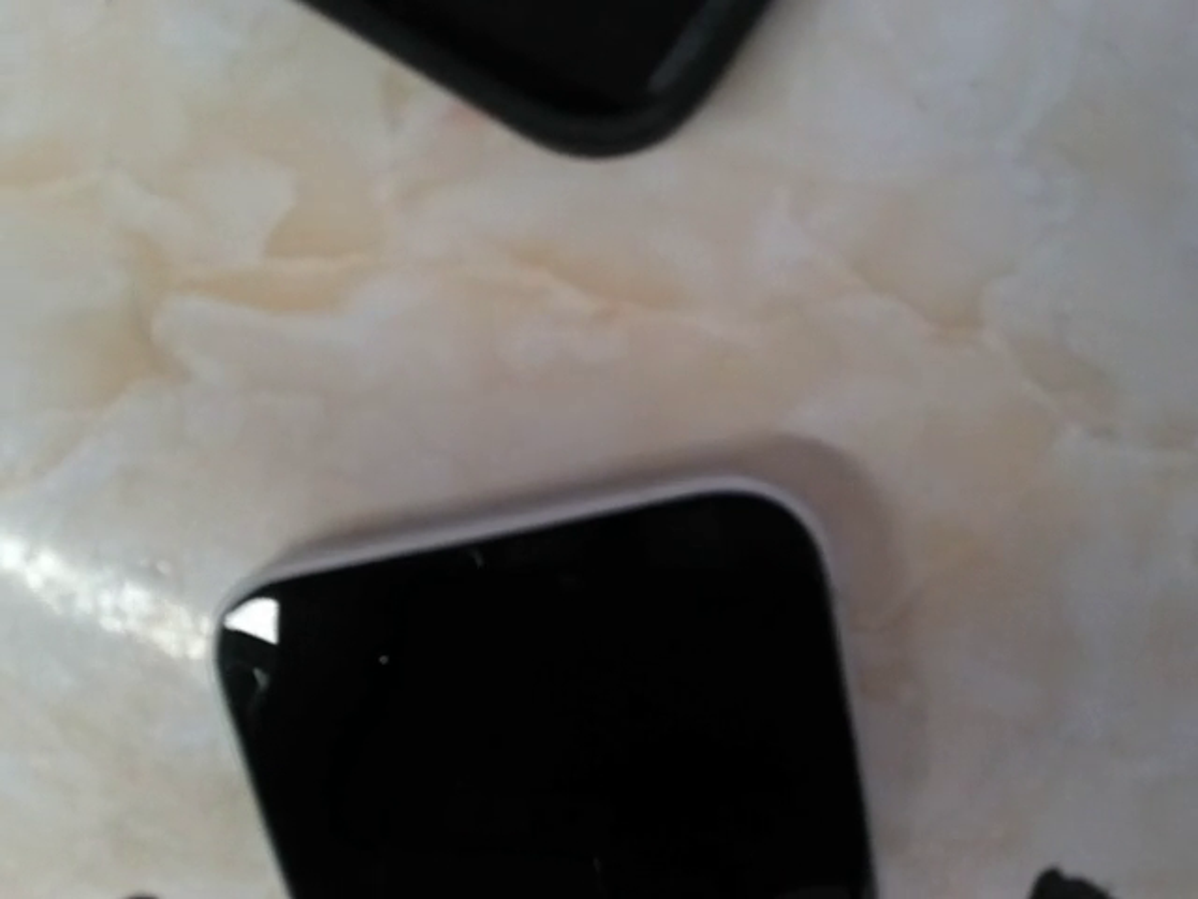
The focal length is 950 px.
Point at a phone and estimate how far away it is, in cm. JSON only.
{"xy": [568, 697], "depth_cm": 10.5}
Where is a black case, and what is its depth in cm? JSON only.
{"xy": [584, 130], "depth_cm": 9.9}
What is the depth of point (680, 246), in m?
0.107
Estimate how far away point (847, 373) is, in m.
0.108
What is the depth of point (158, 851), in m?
0.116
